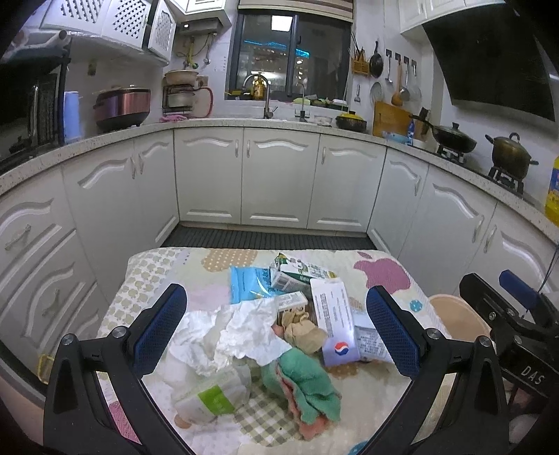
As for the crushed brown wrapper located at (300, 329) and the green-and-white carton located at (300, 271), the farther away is the green-and-white carton.
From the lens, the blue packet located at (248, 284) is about 0.311 meters away.
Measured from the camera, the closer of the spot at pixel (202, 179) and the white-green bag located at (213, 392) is the white-green bag located at (213, 392).
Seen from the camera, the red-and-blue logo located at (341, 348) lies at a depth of 0.231 meters.
